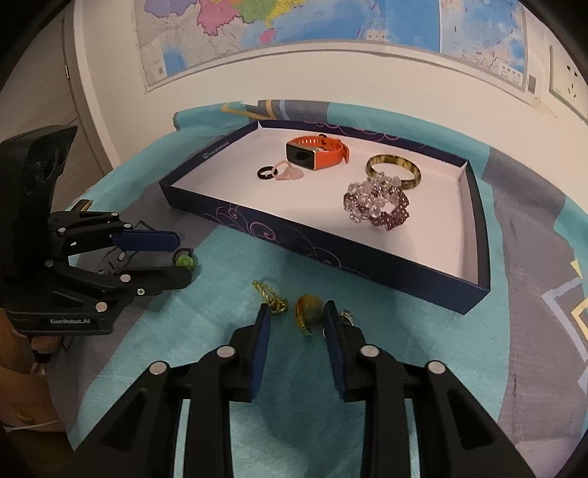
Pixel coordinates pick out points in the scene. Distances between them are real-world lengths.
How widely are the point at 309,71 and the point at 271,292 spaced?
350 millimetres

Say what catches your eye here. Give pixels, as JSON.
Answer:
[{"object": "map", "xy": [294, 22]}]

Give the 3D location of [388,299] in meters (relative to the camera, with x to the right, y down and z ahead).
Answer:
(0.058, 0.029, 0.131)

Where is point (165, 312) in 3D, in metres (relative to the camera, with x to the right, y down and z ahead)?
(-0.093, 0.042, 0.138)

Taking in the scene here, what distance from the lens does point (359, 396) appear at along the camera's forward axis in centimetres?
6.4

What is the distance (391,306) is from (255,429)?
0.347 feet

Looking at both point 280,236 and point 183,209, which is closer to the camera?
point 280,236

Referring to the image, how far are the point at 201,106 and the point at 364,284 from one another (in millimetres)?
552

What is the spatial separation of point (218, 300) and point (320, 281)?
0.225 feet

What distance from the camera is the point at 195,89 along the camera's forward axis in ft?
1.30

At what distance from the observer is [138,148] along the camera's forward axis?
2.402ft

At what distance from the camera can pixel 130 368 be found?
0.11 meters

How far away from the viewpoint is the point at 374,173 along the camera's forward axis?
0.669 ft

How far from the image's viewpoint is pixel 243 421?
9.2cm

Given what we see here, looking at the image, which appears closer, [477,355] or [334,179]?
[477,355]

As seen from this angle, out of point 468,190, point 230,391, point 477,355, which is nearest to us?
point 230,391

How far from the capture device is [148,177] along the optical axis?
286mm

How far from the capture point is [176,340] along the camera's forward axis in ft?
0.41
